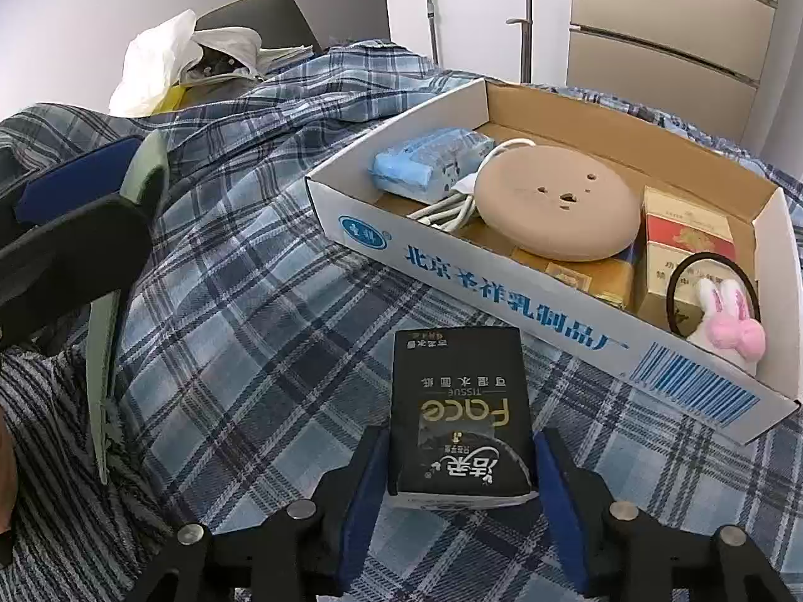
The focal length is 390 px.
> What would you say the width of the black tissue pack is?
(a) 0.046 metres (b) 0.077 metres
(a) 0.046 metres
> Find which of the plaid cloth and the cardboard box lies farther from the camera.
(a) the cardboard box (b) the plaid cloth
(b) the plaid cloth
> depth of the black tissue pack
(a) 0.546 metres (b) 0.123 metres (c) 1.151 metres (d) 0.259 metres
(b) 0.123 metres
